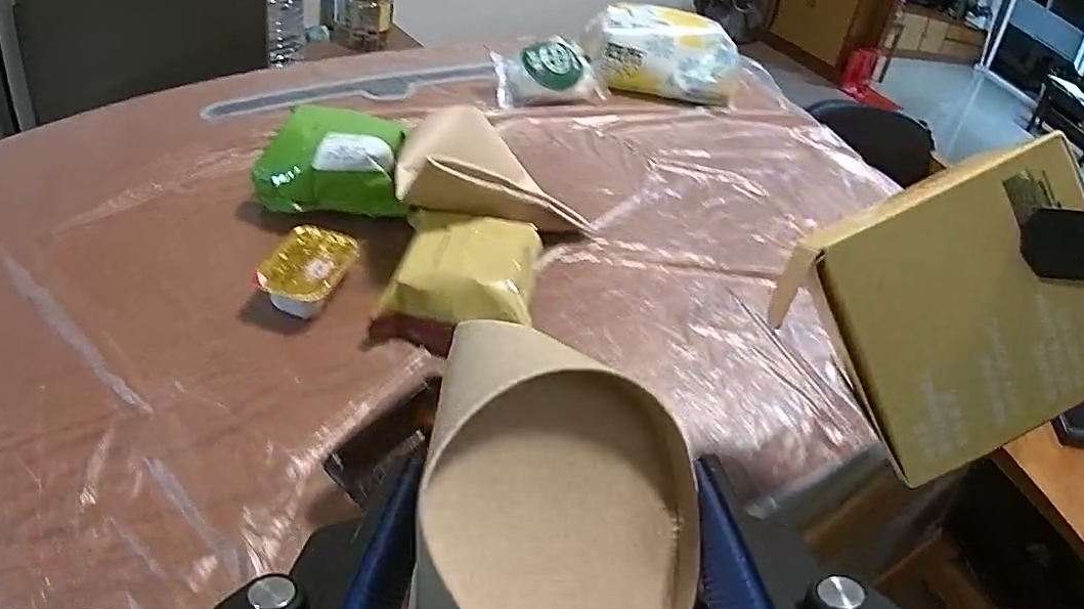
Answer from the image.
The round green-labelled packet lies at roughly 16.7 inches from the camera.
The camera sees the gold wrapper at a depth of 10.1 inches.
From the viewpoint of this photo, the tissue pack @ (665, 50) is 18.2 inches away.
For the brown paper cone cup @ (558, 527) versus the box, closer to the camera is the brown paper cone cup.
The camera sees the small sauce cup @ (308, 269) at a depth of 10.1 inches.
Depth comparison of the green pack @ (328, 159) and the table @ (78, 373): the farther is the green pack.
